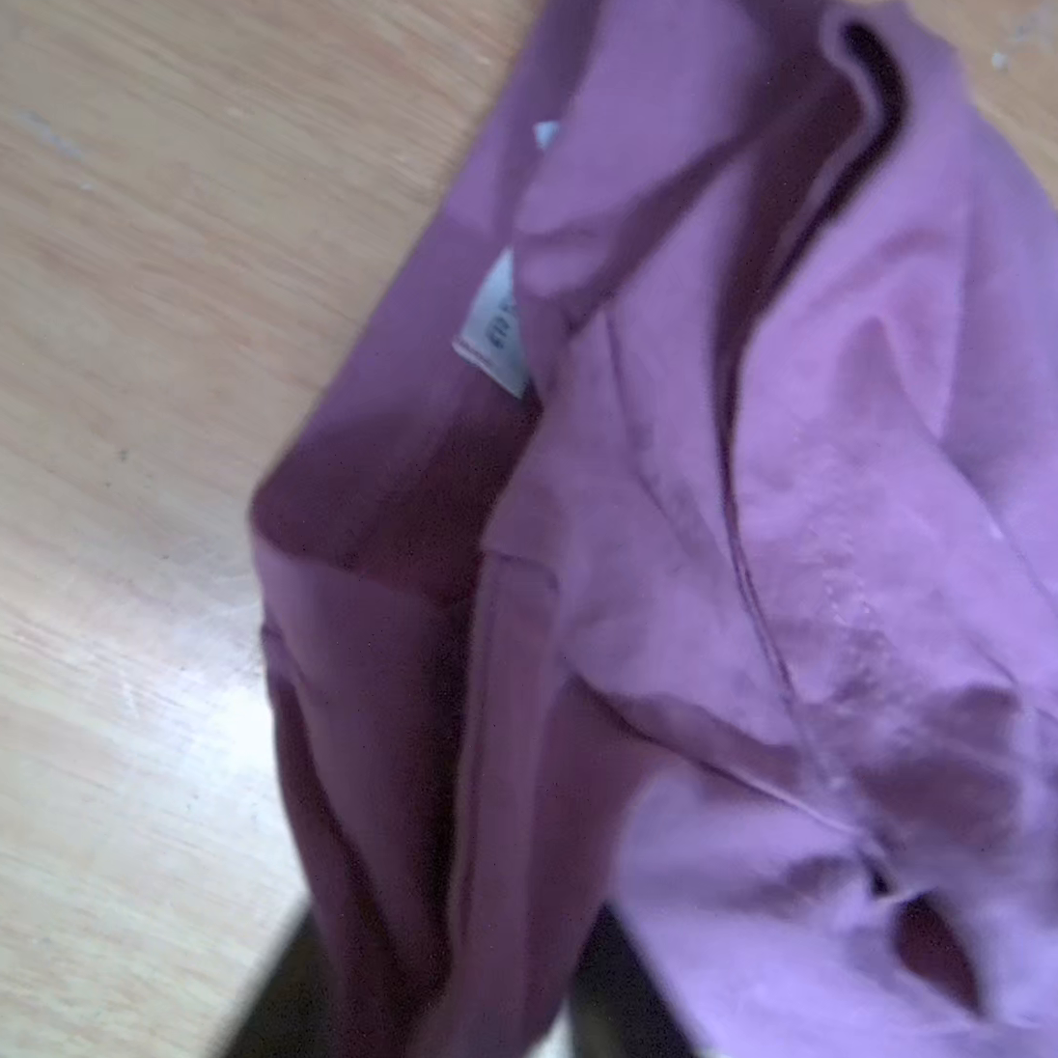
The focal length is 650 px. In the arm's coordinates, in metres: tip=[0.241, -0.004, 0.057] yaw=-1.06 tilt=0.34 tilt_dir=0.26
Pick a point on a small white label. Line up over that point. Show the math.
Small white label: pixel (488, 345)
Spot straight below the gripper: (415, 735)
Offset right in the image ~ 0.015 m
Offset up in the image ~ 0.079 m
Image right, in the arm's axes = (cos(yaw), sin(yaw)) = (cos(-1.06), sin(-1.06)) = (0.489, -0.872)
Image up, in the arm's axes = (-sin(yaw), cos(yaw)) = (0.872, 0.489)
Move = offset right * image right + offset up * image up = 0.015 * (0.489, -0.872) + 0.079 * (0.872, 0.489) = (0.076, 0.026) m
Goal = tip + move = (0.241, -0.004) + (0.076, 0.026) = (0.317, 0.022) m
Distance to move = sqrt(0.076**2 + 0.026**2) = 0.080 m
Lined up before the move (within 0.02 m)? 0.080 >= 0.02, so no
